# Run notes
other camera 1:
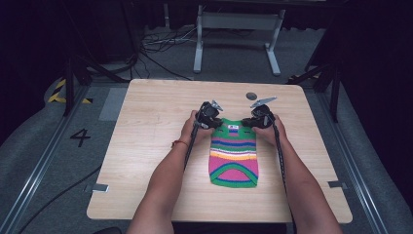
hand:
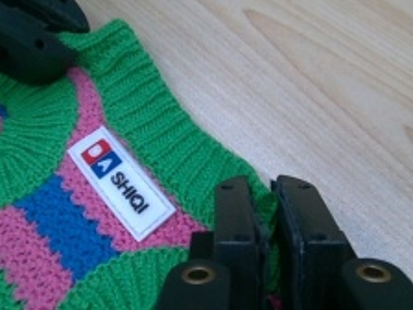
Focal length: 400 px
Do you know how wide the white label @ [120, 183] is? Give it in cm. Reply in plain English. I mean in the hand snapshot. I'd put it at 1.3 centimetres.
